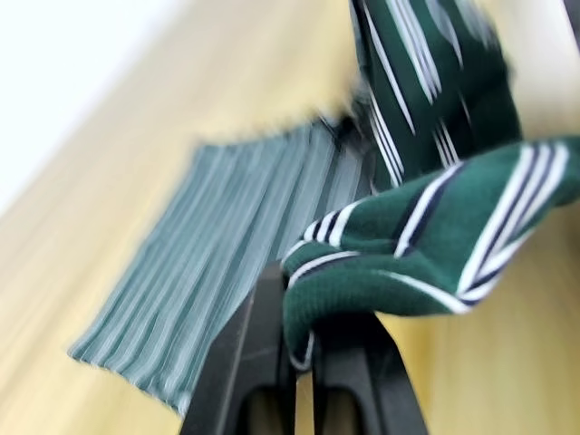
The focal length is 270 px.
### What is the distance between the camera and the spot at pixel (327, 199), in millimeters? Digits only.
245

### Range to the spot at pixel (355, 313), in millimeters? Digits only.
60

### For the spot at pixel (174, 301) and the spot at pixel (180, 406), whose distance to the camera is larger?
spot at pixel (174, 301)

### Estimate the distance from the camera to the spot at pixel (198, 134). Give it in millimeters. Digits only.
419

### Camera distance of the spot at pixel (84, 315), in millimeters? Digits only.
291

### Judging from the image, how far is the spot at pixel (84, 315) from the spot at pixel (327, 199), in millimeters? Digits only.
281

